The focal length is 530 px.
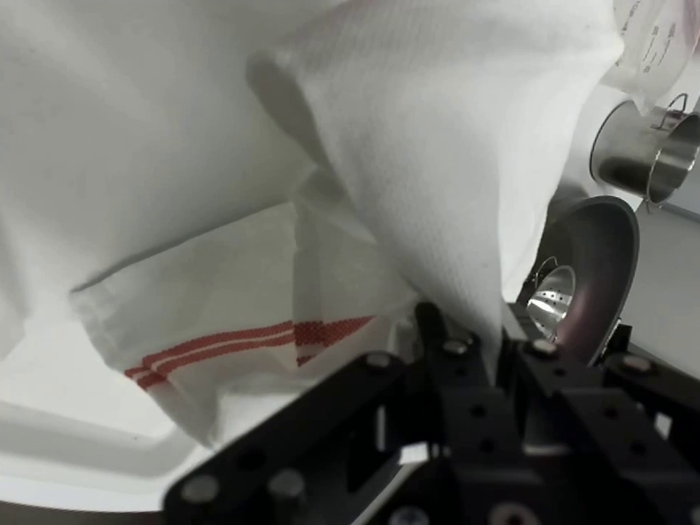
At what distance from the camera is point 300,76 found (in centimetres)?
14.7

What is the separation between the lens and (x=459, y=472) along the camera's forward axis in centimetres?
8.2

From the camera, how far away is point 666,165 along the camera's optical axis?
514 millimetres

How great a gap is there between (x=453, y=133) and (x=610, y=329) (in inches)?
22.06

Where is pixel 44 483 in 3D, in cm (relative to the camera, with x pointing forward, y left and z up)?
(31.5, 17.6, -12.8)

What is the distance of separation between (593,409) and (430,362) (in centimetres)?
3.8

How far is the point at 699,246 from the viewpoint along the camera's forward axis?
1.574m

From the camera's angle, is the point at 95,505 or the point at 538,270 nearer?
the point at 95,505

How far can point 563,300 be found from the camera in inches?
22.58

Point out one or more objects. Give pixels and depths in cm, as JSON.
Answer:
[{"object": "cloth", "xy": [453, 138], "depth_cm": 15.0}]

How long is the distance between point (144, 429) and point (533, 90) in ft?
1.014

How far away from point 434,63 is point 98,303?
8.57 inches

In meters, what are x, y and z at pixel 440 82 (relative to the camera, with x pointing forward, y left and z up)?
(0.150, -0.026, 0.051)

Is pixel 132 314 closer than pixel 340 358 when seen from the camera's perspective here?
No

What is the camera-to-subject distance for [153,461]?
1.161ft

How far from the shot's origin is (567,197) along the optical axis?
56.2cm

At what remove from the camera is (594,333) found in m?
0.625

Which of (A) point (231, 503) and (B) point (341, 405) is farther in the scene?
(B) point (341, 405)
